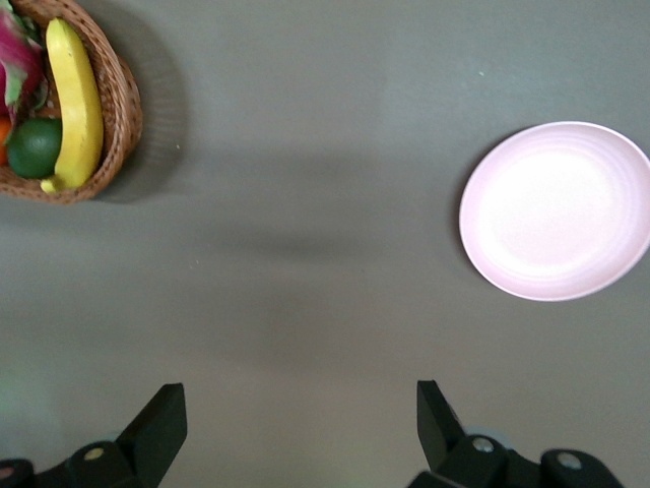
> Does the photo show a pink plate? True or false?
True.
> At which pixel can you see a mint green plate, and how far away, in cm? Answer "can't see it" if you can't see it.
can't see it
